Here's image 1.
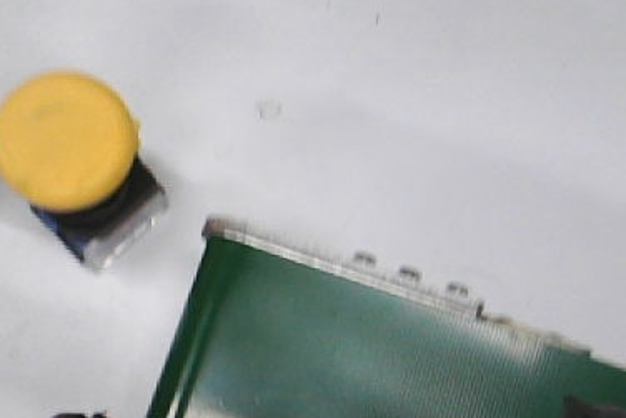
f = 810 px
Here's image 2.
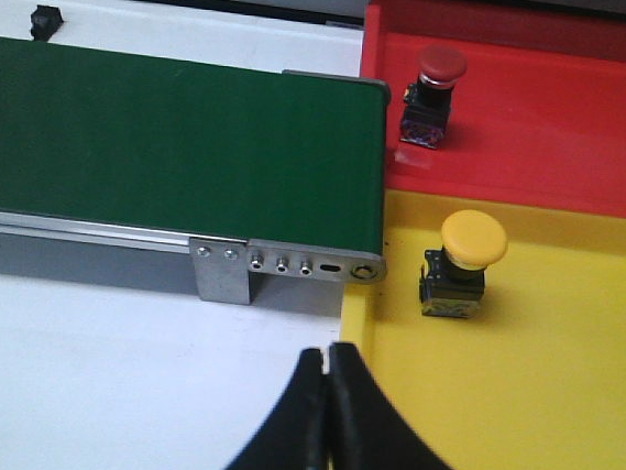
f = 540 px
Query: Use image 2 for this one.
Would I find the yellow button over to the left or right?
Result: right
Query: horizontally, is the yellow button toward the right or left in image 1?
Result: left
